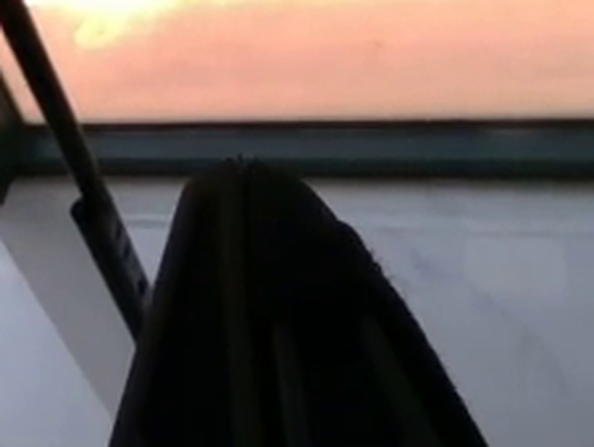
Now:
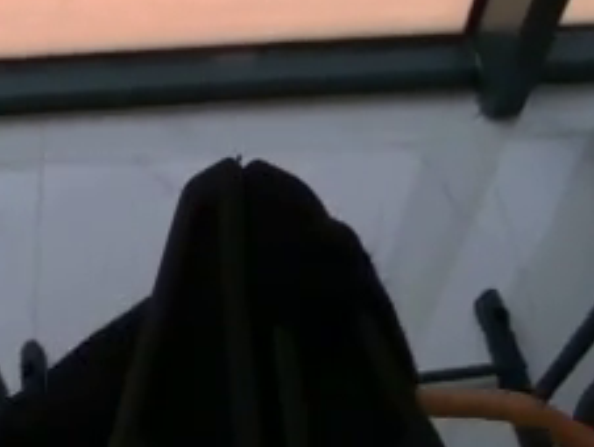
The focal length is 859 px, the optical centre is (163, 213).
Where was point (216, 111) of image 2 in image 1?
[486, 187]
